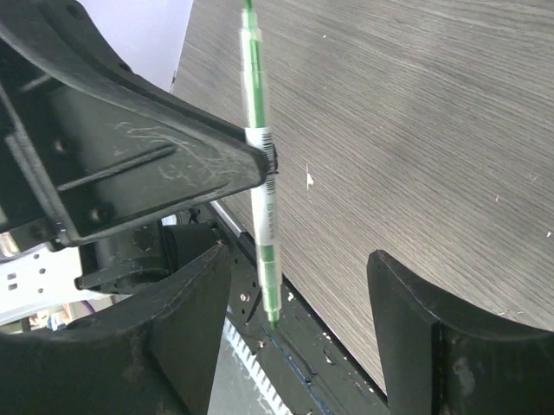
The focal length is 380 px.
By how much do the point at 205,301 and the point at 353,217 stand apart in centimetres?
21.5

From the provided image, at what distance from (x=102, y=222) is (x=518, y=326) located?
149mm

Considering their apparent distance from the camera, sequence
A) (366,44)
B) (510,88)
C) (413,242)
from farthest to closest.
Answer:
(366,44) > (413,242) > (510,88)

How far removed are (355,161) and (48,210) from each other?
0.220 m

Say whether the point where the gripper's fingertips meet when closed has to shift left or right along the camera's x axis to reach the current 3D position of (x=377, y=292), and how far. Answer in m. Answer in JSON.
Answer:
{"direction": "right", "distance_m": 0.025}

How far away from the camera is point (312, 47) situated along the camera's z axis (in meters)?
0.340

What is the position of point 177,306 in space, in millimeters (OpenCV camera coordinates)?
(-23, 23, 90)

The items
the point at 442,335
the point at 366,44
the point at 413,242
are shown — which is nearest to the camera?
the point at 442,335

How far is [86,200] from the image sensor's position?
0.509ft

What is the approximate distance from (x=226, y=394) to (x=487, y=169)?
0.404 meters

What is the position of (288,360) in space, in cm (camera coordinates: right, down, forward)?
(1.3, 15.3, 37.2)

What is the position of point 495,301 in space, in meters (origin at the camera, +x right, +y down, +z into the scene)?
(0.136, 0.058, 0.221)

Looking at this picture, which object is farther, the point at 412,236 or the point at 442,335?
the point at 412,236

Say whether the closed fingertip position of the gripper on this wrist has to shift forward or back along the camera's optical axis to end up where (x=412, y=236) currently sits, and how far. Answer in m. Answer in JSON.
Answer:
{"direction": "forward", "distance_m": 0.116}

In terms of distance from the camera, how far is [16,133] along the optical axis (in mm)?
144

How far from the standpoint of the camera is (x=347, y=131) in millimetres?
311

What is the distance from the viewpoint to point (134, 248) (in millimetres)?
364

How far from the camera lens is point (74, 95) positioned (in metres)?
0.147

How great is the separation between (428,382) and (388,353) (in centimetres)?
3.5

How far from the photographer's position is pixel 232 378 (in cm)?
45.5

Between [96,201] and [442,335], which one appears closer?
[442,335]

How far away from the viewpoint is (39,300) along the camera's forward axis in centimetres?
35.6

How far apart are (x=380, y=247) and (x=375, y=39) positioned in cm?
16.3

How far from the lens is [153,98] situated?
153mm

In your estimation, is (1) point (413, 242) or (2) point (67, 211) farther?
(1) point (413, 242)

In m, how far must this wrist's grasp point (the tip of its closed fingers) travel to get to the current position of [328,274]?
0.191

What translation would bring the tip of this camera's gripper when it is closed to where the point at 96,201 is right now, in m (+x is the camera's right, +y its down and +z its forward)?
(-0.082, -0.022, 0.009)
